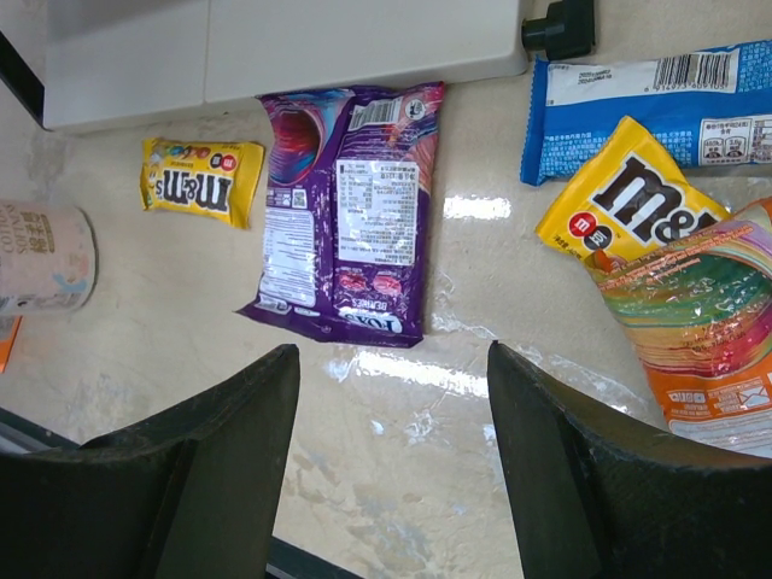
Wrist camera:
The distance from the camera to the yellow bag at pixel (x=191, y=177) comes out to 35.9 centimetres.
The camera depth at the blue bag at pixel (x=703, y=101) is 19.4 centimetres.
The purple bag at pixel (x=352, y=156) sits 27.5 centimetres from the camera.
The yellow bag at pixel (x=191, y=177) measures 5.4 centimetres across.
